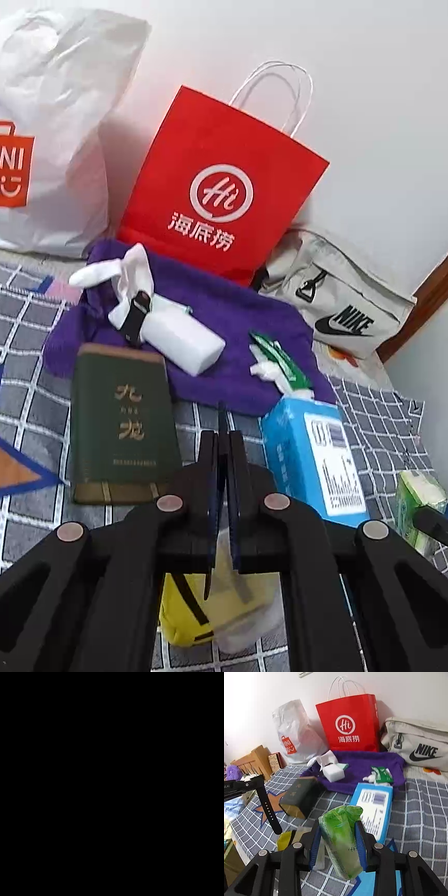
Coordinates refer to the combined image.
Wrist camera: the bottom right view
Depth reading at the thin black watch strap at <268, 809>?
A. 11.0 centimeters
B. 3.0 centimeters
C. 21.2 centimeters
D. 5.7 centimeters
=> C
If you measured from the camera, would the green tissue pack at <342, 840> or the spot at pixel <326, 862> be closer?
A. the green tissue pack at <342, 840>
B. the spot at pixel <326, 862>
=> A
Relative to the camera, is the spot at pixel <363, 790> nearer than the spot at pixel <329, 796>?
A. Yes
B. No
=> A
How much farther than the spot at pixel <412, 735> is the spot at pixel <347, 693> from the camera?
A. 16.4 centimeters
B. 10.2 centimeters
=> B
Check: the spot at pixel <347, 874> nearer than 20 centimeters to camera?
A. Yes
B. No
=> A
The spot at pixel <329, 796> and the thin black watch strap at <268, 809>: distance?
A. 11.1 centimeters
B. 19.3 centimeters
C. 6.4 centimeters
=> B
Estimate how far the spot at pixel <357, 715> lies from the green tissue pack at <342, 840> in the physical scene.
A. 15.8 centimeters
B. 42.7 centimeters
C. 26.0 centimeters
D. 70.2 centimeters
=> B
